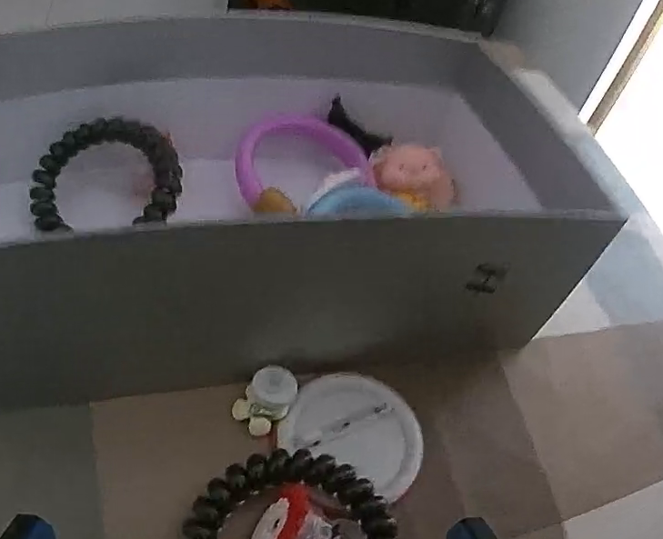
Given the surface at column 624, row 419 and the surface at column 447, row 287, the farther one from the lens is the surface at column 624, row 419.
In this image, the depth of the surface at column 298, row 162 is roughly two hundred fourteen millimetres.
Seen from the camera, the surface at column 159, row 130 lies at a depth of one hundred eighty-nine millimetres.
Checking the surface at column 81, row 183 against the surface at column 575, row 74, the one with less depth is the surface at column 81, row 183.
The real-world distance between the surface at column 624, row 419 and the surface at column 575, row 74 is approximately three hundred sixty-five millimetres.
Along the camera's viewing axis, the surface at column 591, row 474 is one hundred sixty-one millimetres out.
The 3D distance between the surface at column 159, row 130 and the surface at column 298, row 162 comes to fifty-four millimetres.
